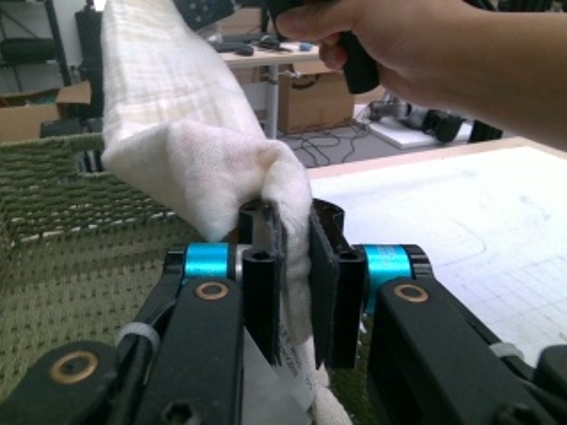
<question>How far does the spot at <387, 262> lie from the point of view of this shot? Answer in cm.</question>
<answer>8.7 cm.</answer>
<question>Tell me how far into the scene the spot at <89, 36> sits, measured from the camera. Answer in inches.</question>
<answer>103.6 in.</answer>
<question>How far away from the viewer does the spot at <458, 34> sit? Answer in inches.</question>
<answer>8.0 in.</answer>
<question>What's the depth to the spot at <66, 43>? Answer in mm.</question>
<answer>2644 mm.</answer>
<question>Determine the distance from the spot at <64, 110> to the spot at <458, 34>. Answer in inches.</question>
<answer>104.1 in.</answer>
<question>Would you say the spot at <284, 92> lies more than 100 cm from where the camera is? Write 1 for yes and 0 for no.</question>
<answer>1</answer>
